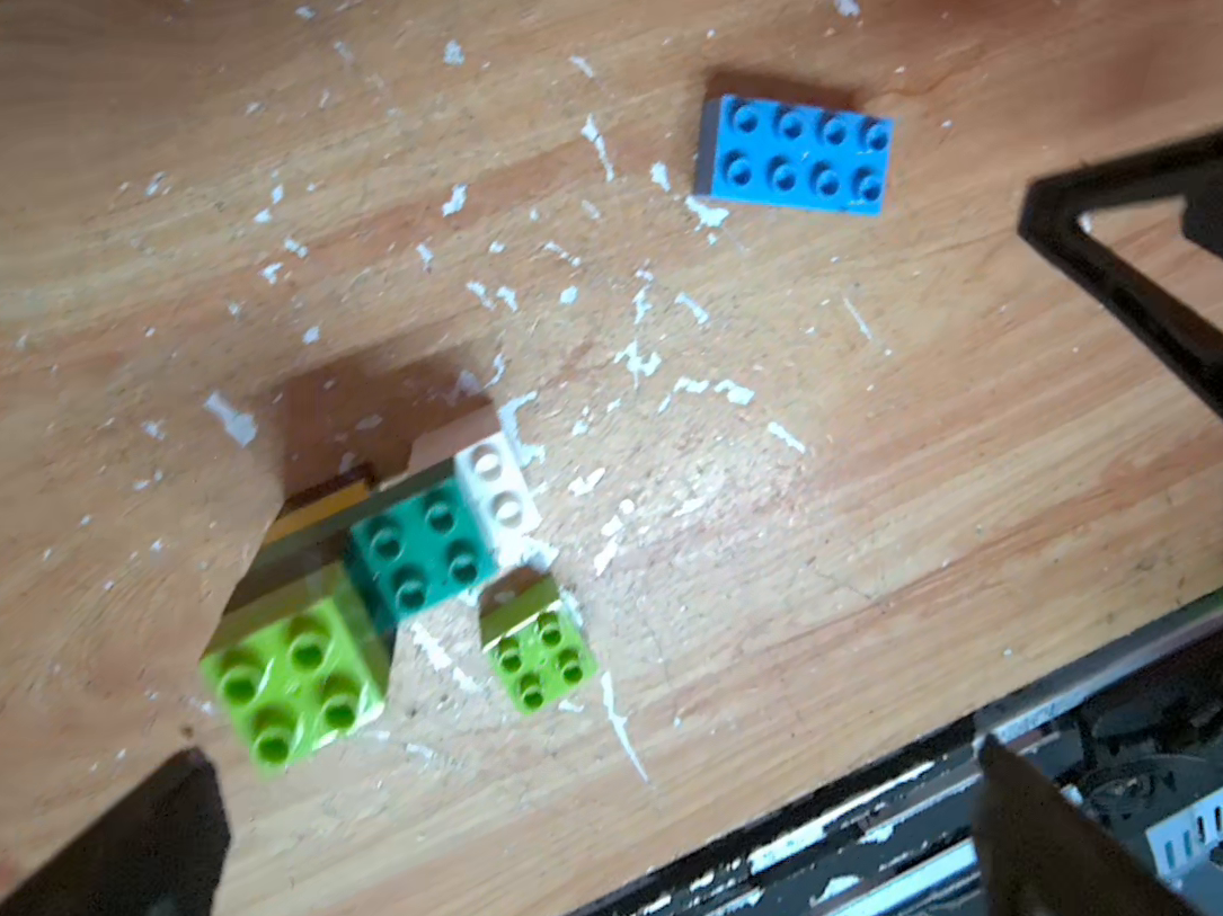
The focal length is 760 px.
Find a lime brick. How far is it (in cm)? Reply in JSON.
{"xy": [532, 634], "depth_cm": 26.8}
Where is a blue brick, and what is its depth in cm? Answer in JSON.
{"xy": [780, 156], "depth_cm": 25.7}
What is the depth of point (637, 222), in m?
0.270
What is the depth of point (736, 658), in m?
0.308
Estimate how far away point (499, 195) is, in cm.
25.9
